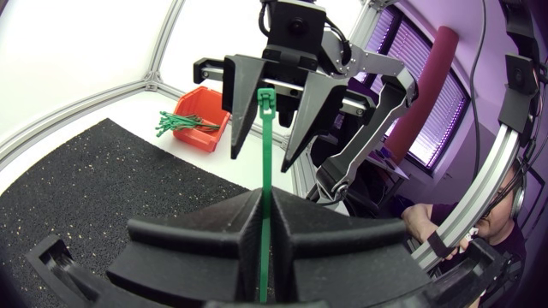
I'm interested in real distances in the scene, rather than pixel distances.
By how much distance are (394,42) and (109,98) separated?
2984mm

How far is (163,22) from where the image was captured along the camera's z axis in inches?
24.54

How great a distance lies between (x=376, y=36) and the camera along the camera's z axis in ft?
6.67

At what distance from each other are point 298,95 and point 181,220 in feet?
0.44

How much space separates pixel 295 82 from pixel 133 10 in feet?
2.16

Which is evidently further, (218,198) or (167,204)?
(218,198)

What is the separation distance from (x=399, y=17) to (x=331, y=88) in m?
2.90

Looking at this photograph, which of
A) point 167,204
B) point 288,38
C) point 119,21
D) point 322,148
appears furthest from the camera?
point 322,148

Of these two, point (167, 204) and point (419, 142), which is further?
point (419, 142)

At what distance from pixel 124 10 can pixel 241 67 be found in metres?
0.61

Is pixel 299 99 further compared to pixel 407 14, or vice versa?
pixel 407 14

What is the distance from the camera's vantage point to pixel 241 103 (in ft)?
0.36

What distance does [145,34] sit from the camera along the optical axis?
563 mm

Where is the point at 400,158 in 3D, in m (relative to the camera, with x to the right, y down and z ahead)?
(1.605, 0.230, 1.915)

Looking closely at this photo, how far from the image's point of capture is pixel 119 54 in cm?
48.2

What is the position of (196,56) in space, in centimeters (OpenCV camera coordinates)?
(-28.7, -34.5, 71.5)

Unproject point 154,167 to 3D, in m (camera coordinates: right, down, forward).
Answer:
(-0.248, 0.062, 0.379)

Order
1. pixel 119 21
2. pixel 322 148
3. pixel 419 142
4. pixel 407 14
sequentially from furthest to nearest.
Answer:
pixel 419 142 > pixel 407 14 > pixel 322 148 > pixel 119 21

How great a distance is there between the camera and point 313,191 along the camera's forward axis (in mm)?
481

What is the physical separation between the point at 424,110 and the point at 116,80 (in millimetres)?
2661

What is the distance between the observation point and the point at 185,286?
29 mm

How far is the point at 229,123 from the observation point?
782mm

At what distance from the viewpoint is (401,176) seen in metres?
1.49
